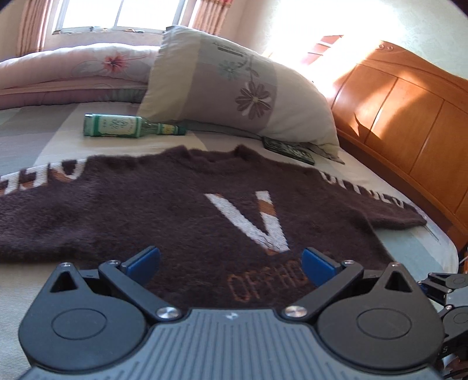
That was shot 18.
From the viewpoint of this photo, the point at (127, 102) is 627 mm away.
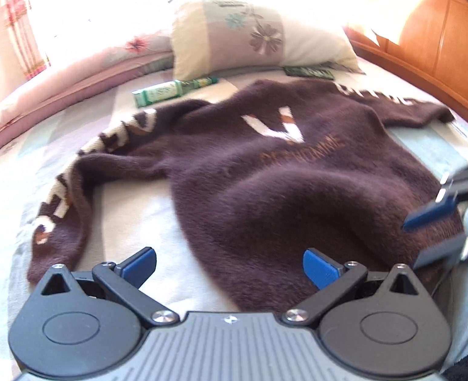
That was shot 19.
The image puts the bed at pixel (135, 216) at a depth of 300 mm.
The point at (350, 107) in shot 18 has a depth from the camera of 874 mm.
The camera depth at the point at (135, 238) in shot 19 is 275 mm.
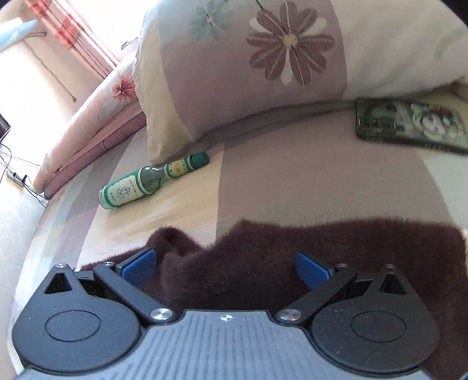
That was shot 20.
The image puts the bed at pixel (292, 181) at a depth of 227 mm.
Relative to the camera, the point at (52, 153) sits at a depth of 695 mm.
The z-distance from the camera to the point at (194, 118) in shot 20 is 295 mm.
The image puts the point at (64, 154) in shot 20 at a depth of 681 mm.
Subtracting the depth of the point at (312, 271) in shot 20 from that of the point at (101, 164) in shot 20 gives 530 mm.
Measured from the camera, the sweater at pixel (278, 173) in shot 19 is 265 mm away.
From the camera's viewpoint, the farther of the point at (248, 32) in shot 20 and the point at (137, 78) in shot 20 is the point at (137, 78) in shot 20.
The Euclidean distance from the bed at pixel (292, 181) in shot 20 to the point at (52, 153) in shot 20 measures 959 mm.
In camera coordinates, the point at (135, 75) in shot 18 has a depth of 559 mm.
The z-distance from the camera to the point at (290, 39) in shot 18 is 1273 mm.
